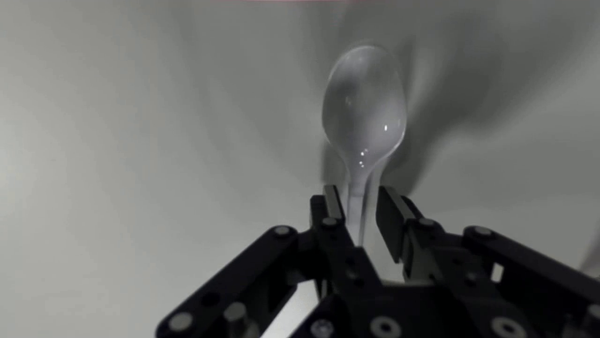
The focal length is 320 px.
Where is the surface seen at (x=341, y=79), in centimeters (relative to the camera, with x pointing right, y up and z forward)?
(2.2, 4.2, 15.1)

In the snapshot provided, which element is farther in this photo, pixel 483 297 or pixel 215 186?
pixel 215 186

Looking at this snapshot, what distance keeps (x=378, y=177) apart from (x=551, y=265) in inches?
3.16

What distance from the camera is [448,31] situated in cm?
13.9

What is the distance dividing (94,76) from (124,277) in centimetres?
12.9

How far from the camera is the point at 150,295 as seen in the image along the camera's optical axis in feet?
0.71

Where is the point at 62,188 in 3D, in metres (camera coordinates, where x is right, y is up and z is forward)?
(-0.142, -0.012, 0.197)

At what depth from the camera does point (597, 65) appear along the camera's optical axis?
0.445 ft

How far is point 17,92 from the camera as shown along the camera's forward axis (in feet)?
0.59

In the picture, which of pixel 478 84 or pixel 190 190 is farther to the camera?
pixel 190 190

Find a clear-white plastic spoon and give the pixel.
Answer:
[364,98]

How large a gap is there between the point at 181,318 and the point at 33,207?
18.8 centimetres

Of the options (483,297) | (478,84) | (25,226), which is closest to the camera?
(483,297)

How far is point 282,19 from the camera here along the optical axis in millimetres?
146

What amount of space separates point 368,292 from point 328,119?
94 mm

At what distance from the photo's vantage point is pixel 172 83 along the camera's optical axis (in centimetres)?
16.4

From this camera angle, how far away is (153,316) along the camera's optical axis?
8.77 inches

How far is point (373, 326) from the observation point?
6.9cm
